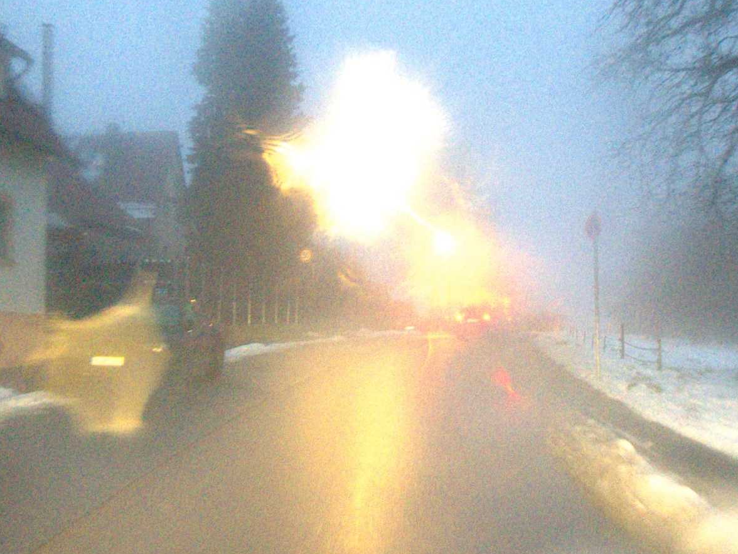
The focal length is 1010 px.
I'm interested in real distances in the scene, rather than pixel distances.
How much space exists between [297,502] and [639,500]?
2.41 m

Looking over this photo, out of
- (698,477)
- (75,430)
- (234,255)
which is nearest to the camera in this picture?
(698,477)

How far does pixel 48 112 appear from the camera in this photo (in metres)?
22.5

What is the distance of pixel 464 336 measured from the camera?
1853 inches

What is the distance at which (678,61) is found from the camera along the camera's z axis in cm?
1454

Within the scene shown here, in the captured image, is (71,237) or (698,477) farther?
(71,237)

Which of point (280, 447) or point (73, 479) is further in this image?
point (280, 447)

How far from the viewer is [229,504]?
7182 millimetres

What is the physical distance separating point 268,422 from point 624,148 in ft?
19.7

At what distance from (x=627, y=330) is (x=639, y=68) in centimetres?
1003

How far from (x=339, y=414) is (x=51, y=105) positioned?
12.6 meters

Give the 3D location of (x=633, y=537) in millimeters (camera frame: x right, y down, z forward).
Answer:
(1713, 1608, 6568)

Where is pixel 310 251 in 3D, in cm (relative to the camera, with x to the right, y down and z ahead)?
(-261, -107, 4486)

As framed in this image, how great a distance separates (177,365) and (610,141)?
7.54 m

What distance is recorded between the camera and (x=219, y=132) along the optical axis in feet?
140

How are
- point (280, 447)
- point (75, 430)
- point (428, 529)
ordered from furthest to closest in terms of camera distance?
point (75, 430) → point (280, 447) → point (428, 529)

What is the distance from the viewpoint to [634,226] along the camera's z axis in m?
16.9

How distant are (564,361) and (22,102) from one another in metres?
12.6

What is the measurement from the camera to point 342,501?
743cm

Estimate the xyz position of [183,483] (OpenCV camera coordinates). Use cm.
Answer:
(-150, 159, 818)

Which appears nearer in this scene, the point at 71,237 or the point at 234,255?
the point at 71,237

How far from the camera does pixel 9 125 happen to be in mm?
19262

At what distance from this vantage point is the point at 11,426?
11.7 m
